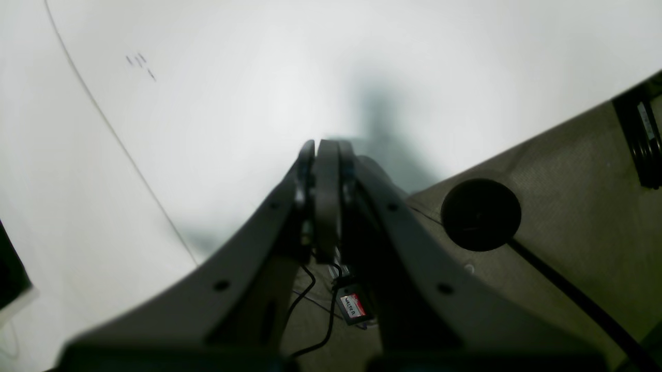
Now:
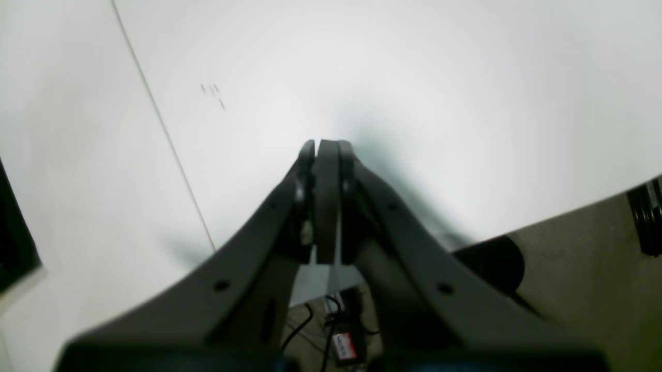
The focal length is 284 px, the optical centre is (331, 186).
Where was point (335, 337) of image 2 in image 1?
[342, 299]
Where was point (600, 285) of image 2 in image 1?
[598, 222]
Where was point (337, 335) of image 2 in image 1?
[345, 297]
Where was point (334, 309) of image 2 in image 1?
[338, 274]
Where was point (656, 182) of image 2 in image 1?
[650, 112]
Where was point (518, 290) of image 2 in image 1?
[515, 236]
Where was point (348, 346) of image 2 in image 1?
[357, 306]
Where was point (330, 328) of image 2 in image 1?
[334, 292]
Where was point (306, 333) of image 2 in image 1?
[312, 297]
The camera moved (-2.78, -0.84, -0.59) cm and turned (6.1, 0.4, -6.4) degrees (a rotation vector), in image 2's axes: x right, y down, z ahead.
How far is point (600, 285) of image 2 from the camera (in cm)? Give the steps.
Same point in image 1: (598, 222)
Lens distortion: small
Corrected for the turn = (598, 222) rotated by (-6.1, -0.4, 6.4) degrees = (593, 283)
Disparity in x = 593 - 600 = -7 px, too small to triangulate
Depth by eye ≈ 78.1 cm
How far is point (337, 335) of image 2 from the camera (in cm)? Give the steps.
Same point in image 1: (345, 297)
Lens distortion: small
Corrected for the turn = (345, 297) rotated by (-6.1, -0.4, 6.4) degrees = (329, 334)
Disparity in x = 329 - 337 = -8 px, too small to triangulate
Depth by eye ≈ 81.1 cm
